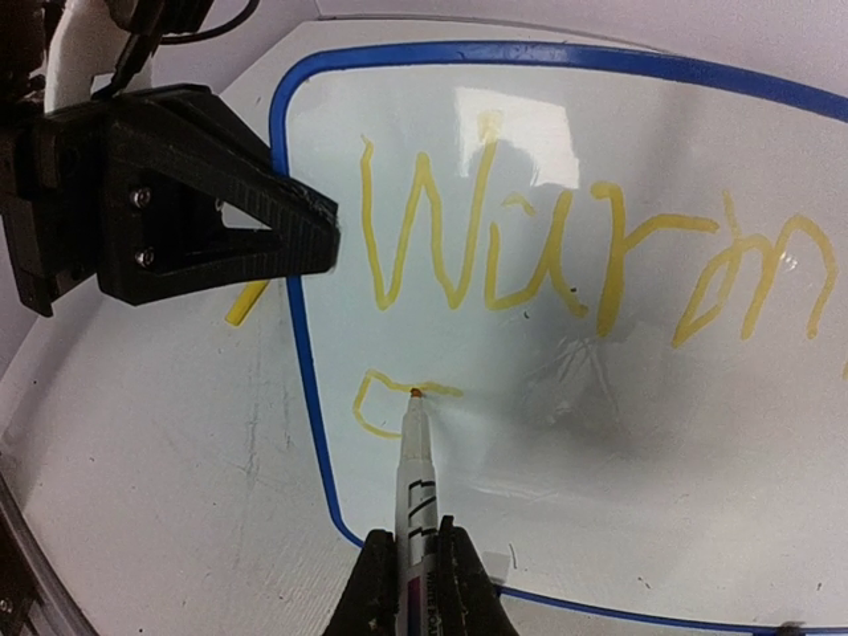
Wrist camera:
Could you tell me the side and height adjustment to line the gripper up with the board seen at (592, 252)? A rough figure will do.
right: 0.04 meters, then up: 0.05 meters
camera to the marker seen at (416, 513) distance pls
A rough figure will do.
0.09 meters
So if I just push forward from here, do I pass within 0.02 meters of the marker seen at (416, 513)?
yes
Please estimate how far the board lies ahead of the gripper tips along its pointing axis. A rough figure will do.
0.04 meters
